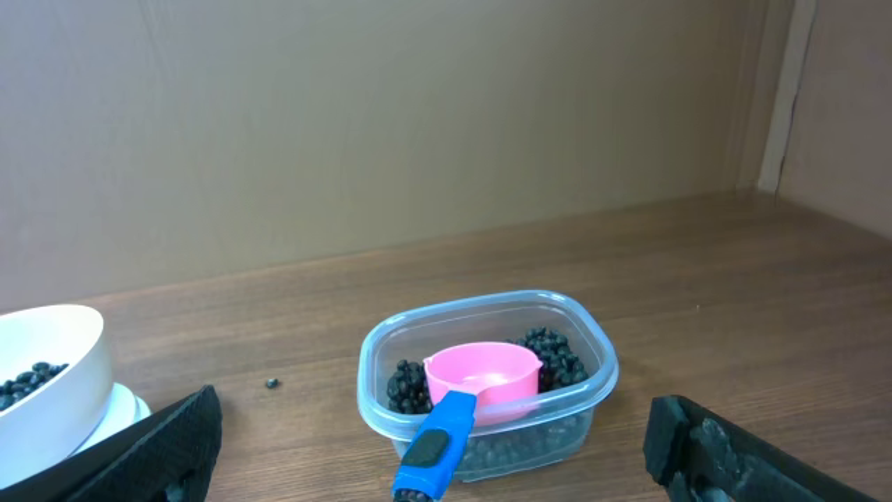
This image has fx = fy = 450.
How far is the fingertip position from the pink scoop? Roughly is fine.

216 millimeters in a straight line.

